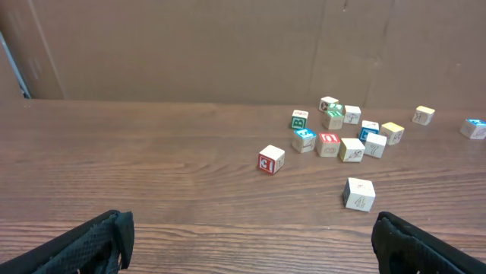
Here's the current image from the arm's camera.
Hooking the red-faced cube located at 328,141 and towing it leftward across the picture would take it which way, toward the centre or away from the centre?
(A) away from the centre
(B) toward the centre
B
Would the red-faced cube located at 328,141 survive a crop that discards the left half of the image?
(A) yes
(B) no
A
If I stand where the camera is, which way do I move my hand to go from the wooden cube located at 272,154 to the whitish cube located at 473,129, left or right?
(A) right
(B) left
A
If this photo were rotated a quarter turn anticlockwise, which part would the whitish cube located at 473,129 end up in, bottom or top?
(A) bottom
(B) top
B
